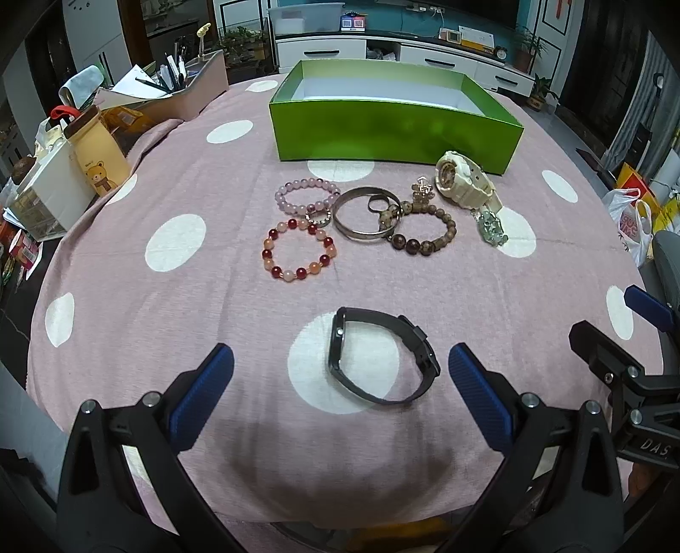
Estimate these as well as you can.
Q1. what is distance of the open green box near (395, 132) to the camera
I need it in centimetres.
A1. 23.7 cm.

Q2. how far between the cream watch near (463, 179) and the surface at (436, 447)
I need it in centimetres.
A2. 21.8 cm.

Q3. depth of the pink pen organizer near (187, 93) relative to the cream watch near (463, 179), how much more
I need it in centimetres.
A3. 11.4 cm.

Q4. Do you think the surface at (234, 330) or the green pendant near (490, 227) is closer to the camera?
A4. The surface at (234, 330).

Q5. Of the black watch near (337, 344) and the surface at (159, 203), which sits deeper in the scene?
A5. The surface at (159, 203).

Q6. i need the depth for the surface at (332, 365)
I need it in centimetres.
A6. 13.9 cm.

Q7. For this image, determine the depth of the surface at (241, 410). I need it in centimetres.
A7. 14.3 cm.

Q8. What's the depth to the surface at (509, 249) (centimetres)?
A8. 20.9 cm.

